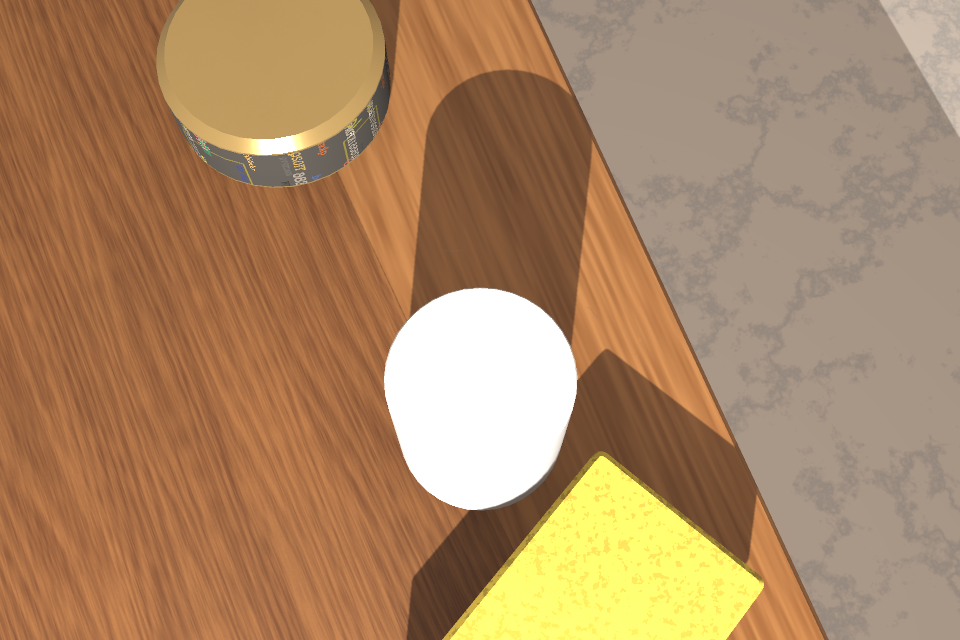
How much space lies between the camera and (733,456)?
395mm

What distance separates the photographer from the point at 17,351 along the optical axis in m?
0.408

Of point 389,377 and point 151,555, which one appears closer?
point 389,377

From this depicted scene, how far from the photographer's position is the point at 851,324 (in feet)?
4.072

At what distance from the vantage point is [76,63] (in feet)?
1.467

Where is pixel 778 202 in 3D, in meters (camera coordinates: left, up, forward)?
(-0.347, 0.136, 1.290)

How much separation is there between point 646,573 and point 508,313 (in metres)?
0.094

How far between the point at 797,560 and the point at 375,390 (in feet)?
2.851

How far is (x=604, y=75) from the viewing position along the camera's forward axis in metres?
1.345

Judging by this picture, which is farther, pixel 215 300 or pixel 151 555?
pixel 215 300

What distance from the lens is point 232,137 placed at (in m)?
0.397

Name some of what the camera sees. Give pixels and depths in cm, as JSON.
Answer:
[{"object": "cylinder", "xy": [480, 396], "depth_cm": 33.2}]

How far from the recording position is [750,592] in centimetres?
35.1

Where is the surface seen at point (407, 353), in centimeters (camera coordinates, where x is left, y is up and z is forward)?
(2.2, -1.0, 33.7)

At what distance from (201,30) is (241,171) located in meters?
0.054

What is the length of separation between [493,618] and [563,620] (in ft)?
0.072

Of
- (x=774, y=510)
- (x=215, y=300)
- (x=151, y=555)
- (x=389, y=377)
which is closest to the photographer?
(x=389, y=377)

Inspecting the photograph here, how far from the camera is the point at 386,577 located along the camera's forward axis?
1.250 feet
